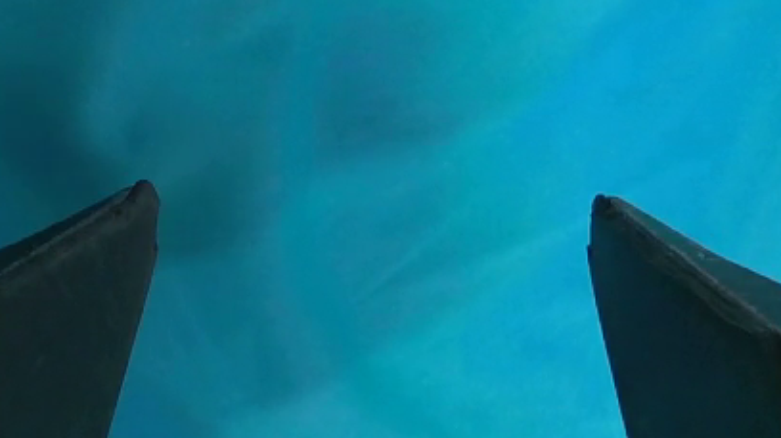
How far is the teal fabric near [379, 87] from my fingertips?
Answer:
Around 53 millimeters to the teal fabric near [379, 87].
